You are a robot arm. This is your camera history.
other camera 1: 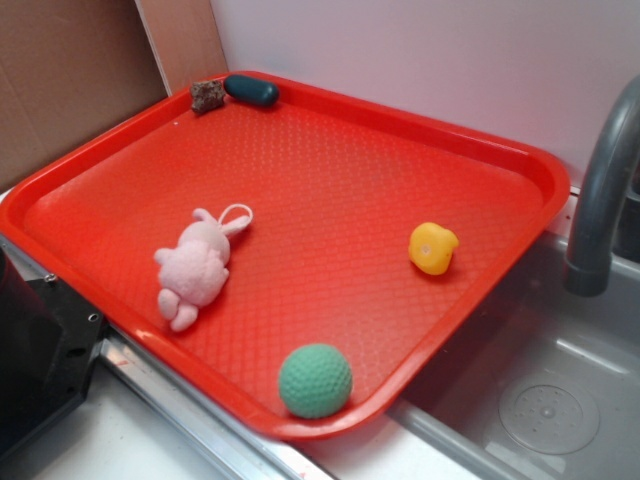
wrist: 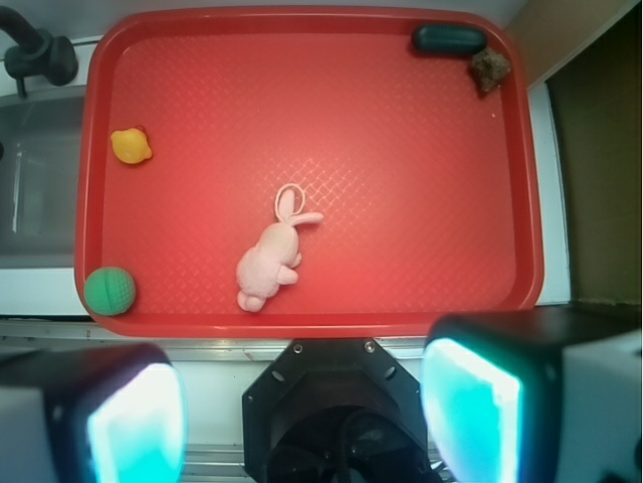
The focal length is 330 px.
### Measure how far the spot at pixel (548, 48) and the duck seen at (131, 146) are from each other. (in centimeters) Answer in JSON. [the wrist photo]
{"estimate_cm": 39.1}

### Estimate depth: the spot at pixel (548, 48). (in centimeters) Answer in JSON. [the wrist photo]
{"estimate_cm": 27.4}

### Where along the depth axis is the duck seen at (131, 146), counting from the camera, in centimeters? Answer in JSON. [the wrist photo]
{"estimate_cm": 29.7}

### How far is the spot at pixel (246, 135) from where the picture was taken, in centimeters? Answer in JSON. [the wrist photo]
{"estimate_cm": 31.4}

